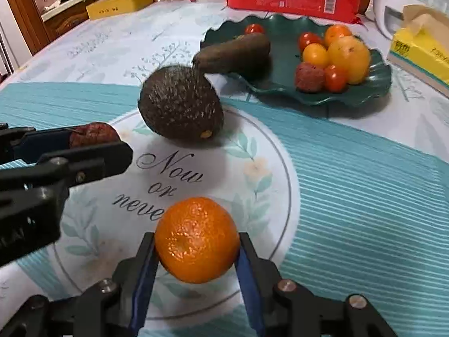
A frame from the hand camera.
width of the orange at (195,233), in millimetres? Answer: Close to 38 mm.
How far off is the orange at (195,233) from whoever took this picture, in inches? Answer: Depth: 4.1 in.
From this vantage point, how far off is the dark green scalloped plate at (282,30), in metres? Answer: 0.311 m or so.
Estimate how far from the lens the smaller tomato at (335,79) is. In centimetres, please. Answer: Roughly 20.3 cm from the viewpoint.
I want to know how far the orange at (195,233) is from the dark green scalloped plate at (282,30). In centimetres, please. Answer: Somewhere around 34.8 cm.
